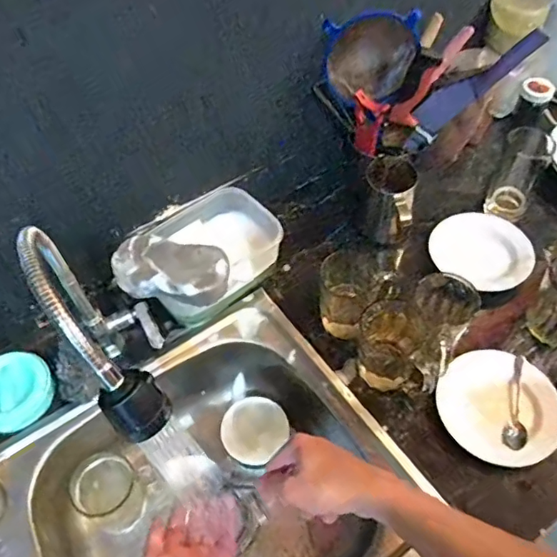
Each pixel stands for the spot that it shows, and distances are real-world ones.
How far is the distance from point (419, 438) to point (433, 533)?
23.7cm

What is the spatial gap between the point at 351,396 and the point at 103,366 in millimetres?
357

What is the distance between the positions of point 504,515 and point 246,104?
2.082 ft

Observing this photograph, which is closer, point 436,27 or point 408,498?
point 408,498

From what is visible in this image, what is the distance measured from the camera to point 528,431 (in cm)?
64.2

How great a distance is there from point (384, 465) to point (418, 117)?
47.5 centimetres

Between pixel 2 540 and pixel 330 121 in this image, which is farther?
pixel 330 121

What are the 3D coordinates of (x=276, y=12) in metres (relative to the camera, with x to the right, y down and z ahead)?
(-0.002, -0.365, 0.730)

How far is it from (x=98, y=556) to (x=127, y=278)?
0.36m

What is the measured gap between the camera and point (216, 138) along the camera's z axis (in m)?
0.79

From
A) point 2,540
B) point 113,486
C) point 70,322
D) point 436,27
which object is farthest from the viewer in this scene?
point 436,27

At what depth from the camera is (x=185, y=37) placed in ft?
2.34

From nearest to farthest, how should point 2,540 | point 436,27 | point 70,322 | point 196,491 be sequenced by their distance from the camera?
1. point 70,322
2. point 196,491
3. point 2,540
4. point 436,27

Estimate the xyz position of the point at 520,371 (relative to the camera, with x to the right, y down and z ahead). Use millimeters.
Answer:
(307, 118, 676)

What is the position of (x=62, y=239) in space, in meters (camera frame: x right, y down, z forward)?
(-0.290, -0.052, 0.713)

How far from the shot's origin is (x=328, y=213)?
0.87m

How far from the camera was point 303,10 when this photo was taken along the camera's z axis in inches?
28.91

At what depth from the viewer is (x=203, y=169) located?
0.80 meters

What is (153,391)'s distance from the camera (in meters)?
0.44

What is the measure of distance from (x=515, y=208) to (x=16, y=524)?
2.745 feet

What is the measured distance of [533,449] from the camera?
0.62 metres

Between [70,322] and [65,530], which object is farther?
[65,530]

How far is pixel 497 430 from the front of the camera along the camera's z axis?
64.0cm
